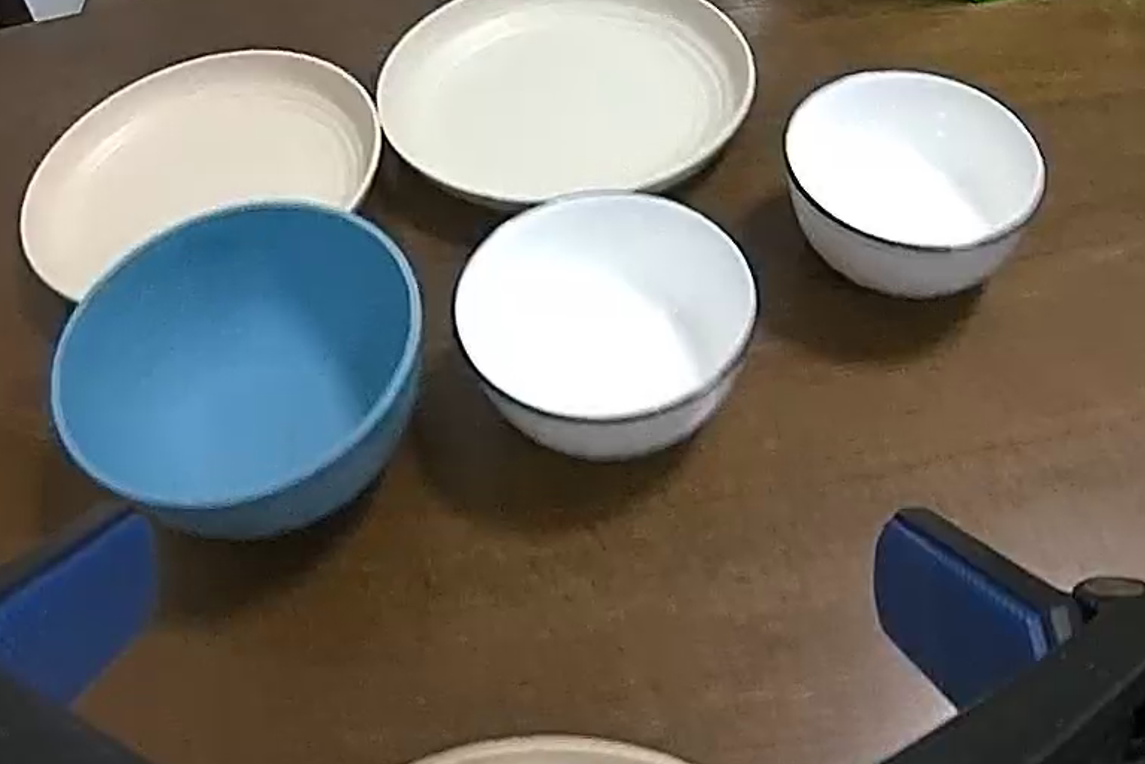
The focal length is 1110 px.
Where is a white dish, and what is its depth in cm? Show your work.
Pixel: (528, 90)
Edge pixels: (379, 107), (753, 63)
Size in pixels = √((753 − 379)² + (107 − 63)²) = 377 px
Physical size ≈ 20.0 cm
Depth = focal length × physical size / size in pixels = 1110 × 20.0 / 377 = 58.9 cm
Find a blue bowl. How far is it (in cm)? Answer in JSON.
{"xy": [237, 373], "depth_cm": 47.1}
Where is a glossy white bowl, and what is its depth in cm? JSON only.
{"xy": [917, 178], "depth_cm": 49.9}
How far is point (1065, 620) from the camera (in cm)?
8.9
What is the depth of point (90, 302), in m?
0.436
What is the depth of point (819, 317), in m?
0.482
